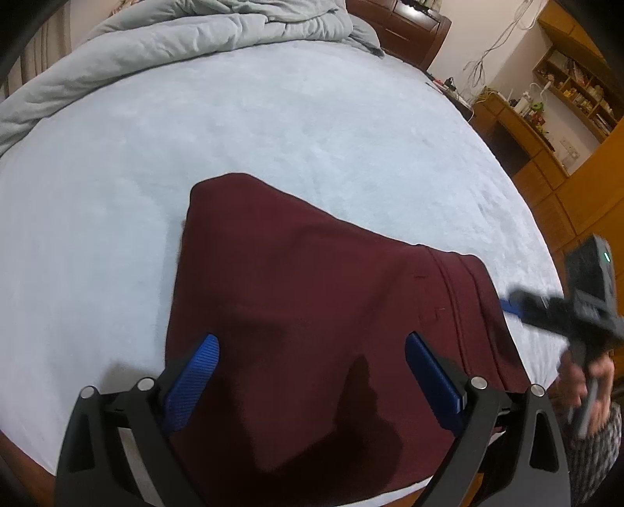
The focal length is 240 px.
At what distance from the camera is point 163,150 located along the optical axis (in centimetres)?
22.8

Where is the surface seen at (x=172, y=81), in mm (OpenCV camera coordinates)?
(-271, -362, 306)

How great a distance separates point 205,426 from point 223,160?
0.263 meters

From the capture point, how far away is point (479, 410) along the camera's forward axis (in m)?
0.051

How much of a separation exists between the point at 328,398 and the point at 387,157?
1.246 ft

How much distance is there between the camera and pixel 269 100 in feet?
1.153

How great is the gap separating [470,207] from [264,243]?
43.8 centimetres

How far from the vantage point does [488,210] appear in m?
0.435

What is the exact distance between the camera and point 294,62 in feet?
1.652

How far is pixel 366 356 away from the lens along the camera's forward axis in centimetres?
15.1

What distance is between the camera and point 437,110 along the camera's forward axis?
710 millimetres

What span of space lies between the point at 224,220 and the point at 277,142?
7.21 inches

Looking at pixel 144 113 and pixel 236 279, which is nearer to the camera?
pixel 236 279

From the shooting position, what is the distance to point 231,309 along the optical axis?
0.145 metres

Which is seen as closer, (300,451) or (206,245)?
(300,451)

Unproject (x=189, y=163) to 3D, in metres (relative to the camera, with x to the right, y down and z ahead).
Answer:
(-0.139, -0.117, 0.232)

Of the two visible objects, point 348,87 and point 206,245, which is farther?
point 348,87

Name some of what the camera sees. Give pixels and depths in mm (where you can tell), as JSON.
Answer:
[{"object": "crumpled grey duvet", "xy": [187, 39]}, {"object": "maroon pants", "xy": [312, 296]}, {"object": "bed", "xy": [273, 129], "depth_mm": 309}, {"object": "desk", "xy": [550, 168]}]
